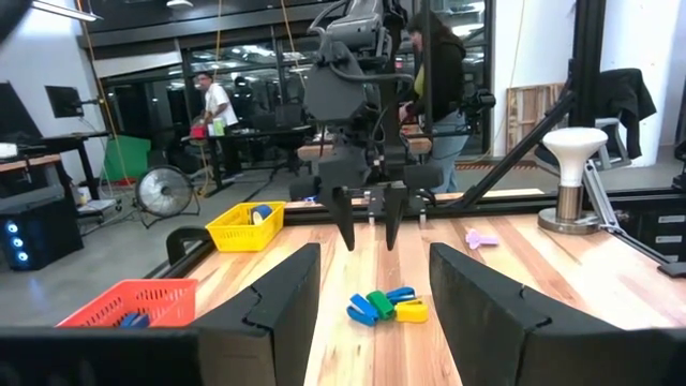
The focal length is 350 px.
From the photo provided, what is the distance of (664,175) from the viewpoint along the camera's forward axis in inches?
120.94

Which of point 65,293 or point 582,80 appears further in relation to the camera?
point 65,293

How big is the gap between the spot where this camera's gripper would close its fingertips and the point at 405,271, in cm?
44.0

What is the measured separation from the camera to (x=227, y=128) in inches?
163.63

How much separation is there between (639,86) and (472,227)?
271.2cm

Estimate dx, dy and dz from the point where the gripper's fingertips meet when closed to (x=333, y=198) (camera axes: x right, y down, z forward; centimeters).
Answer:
(-2.4, -1.6, 31.4)

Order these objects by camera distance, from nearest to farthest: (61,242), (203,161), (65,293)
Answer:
(65,293) < (61,242) < (203,161)

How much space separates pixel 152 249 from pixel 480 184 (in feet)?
9.99

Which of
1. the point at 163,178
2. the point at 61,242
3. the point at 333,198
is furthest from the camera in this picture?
the point at 163,178

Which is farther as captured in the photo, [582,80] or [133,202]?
[133,202]

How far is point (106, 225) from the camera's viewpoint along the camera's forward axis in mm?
3763

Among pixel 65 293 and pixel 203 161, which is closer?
pixel 65 293

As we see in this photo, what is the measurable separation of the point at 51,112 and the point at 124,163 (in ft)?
4.01

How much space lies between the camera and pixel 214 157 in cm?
436.3

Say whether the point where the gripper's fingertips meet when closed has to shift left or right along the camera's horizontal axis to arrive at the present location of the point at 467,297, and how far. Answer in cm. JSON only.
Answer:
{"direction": "right", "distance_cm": 1.8}

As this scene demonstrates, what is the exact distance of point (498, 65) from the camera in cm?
438.7

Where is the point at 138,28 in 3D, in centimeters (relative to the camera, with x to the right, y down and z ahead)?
(-272.5, -221.5, 453.2)

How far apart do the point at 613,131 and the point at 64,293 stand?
4011 millimetres

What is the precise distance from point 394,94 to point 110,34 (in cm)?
557.5

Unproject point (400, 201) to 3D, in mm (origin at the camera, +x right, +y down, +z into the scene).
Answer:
(64, 6, 403)

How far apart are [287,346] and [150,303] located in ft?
1.53

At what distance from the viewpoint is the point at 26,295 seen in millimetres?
2370

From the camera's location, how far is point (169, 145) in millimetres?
4878

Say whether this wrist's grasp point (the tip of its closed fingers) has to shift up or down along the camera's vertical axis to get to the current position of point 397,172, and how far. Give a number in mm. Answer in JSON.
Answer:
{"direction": "up", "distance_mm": 48}

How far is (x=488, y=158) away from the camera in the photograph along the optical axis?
4602 mm

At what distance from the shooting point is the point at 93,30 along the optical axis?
14.757ft

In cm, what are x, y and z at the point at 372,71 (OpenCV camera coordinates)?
(3.1, -14.1, 39.2)
